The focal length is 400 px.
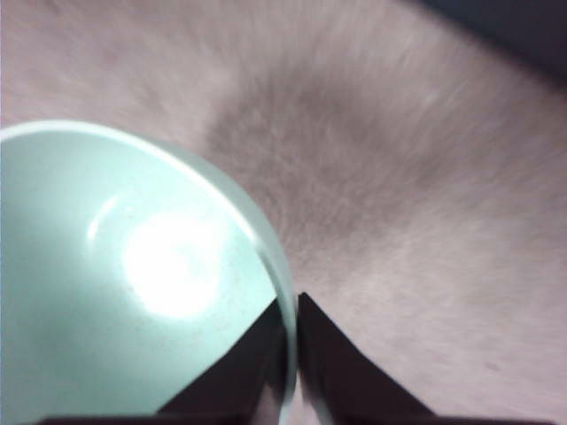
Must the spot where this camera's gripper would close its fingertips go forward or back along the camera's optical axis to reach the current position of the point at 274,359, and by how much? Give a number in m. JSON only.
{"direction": "back", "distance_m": 0.035}

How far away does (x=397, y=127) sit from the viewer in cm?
21.5

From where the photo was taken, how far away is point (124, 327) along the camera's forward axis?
156 mm

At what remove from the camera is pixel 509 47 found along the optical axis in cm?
20.0

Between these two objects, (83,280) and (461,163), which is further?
(461,163)

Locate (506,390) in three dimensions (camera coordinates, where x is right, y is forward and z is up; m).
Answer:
(0.123, 0.228, -0.102)

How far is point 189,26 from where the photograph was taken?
0.220 metres

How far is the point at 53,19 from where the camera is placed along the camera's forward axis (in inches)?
8.98

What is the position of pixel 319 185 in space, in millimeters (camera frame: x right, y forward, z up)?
(16, 224, 15)

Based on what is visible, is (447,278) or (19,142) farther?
(447,278)

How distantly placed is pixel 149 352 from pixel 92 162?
0.077 metres

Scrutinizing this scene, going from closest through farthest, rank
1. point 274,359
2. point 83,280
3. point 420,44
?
point 274,359 → point 83,280 → point 420,44

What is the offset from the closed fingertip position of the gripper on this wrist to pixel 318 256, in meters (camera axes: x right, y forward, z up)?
(0.015, 0.107, 0.004)

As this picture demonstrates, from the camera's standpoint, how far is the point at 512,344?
0.736 feet

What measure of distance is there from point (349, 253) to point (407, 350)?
6.6 cm

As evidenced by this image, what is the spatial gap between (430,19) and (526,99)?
0.064 meters

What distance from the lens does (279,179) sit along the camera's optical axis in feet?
0.740

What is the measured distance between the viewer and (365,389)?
0.241 feet

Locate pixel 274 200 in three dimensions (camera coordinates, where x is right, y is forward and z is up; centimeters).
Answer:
(-1.0, 22.8, 0.6)

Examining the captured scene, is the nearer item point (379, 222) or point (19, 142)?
point (19, 142)

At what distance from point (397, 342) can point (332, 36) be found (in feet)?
0.571

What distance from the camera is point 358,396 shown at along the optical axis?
0.071 meters

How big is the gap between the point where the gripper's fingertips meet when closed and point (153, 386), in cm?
6.9

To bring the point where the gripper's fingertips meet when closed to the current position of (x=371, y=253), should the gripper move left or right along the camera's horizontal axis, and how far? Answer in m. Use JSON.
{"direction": "right", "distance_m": 0.045}

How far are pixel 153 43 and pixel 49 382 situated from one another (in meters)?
0.175

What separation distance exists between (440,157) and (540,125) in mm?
52

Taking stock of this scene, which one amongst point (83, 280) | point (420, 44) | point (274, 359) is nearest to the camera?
point (274, 359)
